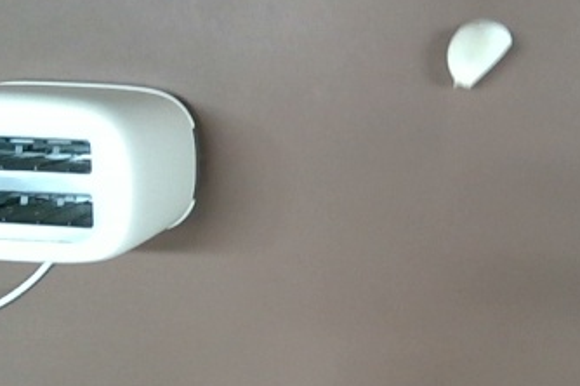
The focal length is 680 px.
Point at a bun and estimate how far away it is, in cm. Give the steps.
Pixel: (480, 54)
Edges: (449, 74), (501, 22)
Size in pixels = sqrt((501 - 449)^2 + (74 - 22)^2) = 74 px
Physical size ≈ 6.5 cm
Distance = focal length * physical size / size in pixels = 680 * 6.5 / 74 = 59.7 cm
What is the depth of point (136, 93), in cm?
61.1
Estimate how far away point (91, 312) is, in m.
0.69
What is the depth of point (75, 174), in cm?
50.6
